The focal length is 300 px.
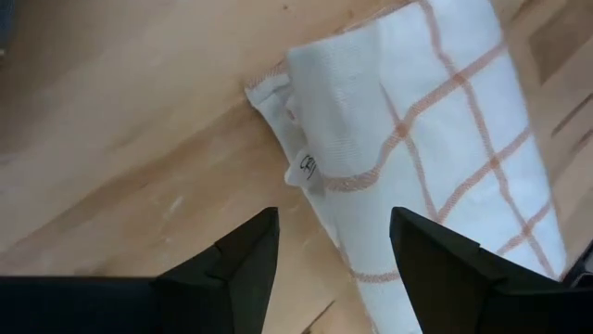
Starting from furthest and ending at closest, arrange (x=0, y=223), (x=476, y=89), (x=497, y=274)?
(x=476, y=89) > (x=0, y=223) > (x=497, y=274)

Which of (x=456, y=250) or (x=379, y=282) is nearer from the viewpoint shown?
(x=456, y=250)

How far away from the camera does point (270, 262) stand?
0.091m

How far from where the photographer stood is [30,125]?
121 mm

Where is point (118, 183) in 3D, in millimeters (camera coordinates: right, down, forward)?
(-82, 6, 135)

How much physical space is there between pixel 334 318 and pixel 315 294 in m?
0.024

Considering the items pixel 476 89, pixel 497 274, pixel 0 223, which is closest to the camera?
pixel 497 274

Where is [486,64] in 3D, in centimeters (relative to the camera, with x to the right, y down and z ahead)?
(11.2, -6.3, 17.7)

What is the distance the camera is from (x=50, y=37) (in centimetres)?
12.1

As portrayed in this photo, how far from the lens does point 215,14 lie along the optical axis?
14.7 cm

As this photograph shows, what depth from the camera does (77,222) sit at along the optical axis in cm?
13.0

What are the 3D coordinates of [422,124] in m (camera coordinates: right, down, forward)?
(0.065, -0.024, 0.159)

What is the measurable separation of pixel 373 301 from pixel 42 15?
19.5 cm

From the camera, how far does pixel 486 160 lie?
184 mm

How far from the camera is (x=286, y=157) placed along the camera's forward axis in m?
0.168

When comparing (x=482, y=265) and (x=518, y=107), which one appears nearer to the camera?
(x=482, y=265)

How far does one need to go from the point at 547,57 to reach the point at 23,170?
14.83 inches

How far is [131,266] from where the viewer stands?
5.51 inches

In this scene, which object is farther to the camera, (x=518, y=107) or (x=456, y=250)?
(x=518, y=107)

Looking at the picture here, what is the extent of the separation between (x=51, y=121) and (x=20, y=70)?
21 millimetres

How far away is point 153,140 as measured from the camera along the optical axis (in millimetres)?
140

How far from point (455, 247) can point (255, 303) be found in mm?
52

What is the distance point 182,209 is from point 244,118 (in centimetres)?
5.5
